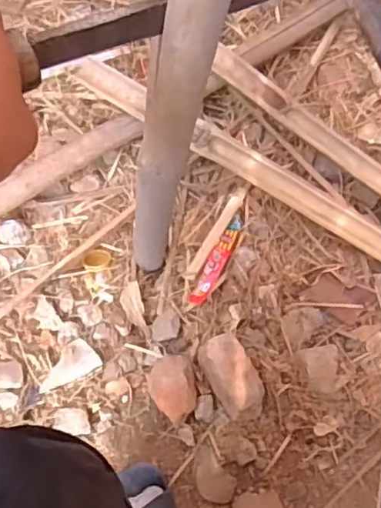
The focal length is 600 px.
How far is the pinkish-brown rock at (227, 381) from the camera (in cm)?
76.1
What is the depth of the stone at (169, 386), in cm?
76.2
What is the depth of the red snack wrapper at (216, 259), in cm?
84.3
